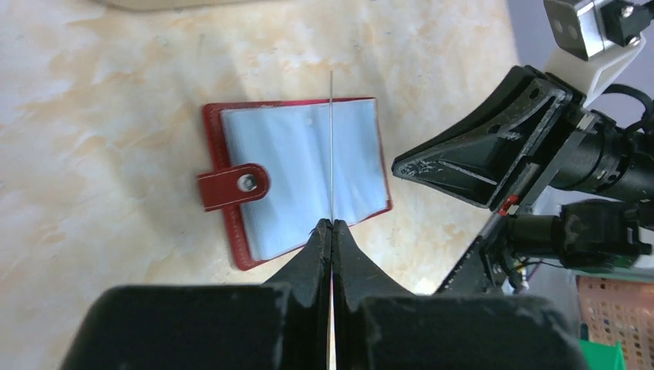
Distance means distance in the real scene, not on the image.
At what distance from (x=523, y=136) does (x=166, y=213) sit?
0.237m

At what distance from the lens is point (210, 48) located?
0.669ft

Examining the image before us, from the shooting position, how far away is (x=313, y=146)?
0.245 metres

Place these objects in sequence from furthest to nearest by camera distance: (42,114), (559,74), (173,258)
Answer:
1. (559,74)
2. (173,258)
3. (42,114)

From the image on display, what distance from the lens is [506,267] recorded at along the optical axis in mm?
462

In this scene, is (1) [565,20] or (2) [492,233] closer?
(1) [565,20]

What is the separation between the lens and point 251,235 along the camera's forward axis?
207 millimetres

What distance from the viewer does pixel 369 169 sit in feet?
0.933

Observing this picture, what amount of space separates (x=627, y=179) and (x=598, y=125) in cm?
4.8

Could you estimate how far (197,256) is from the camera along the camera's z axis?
0.192 metres

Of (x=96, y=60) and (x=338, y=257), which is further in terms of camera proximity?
(x=96, y=60)

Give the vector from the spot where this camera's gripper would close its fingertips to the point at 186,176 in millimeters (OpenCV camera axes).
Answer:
(-84, -24, 41)

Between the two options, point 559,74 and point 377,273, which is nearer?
point 377,273

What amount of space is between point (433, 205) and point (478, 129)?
14.2 centimetres

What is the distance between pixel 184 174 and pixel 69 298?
0.079 meters

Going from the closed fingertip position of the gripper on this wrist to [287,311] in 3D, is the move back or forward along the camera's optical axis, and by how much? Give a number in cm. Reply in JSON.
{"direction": "back", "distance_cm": 11.4}

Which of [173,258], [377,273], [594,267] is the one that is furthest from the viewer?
[594,267]

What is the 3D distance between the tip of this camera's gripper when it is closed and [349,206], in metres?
0.118

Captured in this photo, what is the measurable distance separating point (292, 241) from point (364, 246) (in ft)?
0.282

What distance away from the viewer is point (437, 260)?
0.371 metres

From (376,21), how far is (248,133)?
0.194 meters

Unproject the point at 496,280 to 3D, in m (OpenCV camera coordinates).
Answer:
(0.224, 0.130, 0.452)

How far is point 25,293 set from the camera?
0.462 ft

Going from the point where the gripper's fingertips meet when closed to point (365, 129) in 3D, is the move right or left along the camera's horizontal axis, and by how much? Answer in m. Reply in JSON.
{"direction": "right", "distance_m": 0.028}

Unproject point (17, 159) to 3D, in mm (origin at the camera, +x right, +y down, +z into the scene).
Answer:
(-135, -11, 142)

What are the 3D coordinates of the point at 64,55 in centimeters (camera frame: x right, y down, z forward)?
(-12.6, -6.1, 15.5)

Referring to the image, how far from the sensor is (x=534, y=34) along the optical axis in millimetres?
622
